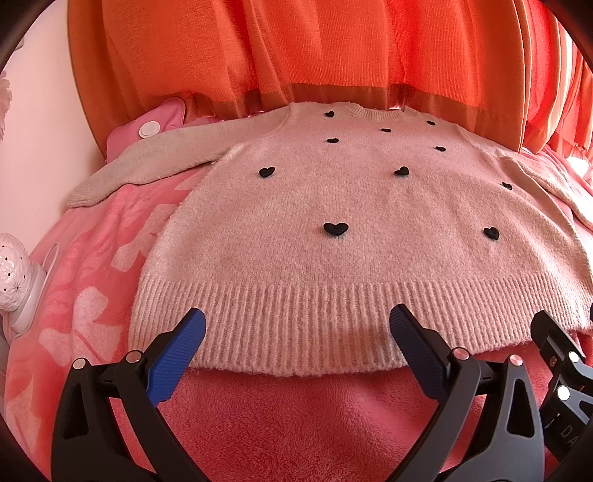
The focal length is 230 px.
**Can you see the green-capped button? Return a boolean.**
false

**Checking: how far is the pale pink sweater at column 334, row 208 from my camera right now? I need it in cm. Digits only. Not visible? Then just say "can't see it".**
20.3

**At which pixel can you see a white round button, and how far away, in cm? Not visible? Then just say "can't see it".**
column 150, row 129, 37.6 cm

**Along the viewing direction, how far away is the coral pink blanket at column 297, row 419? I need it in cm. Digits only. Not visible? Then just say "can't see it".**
9.5

